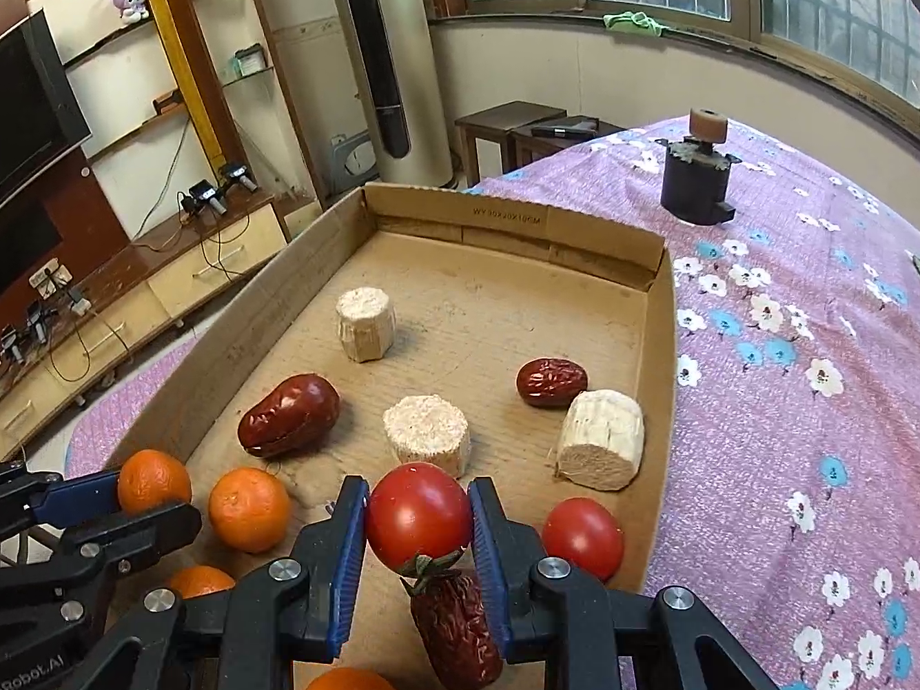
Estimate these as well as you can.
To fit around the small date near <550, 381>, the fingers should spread 1 inch.
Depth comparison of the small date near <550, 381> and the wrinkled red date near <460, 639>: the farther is the small date.
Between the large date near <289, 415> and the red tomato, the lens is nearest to the red tomato.
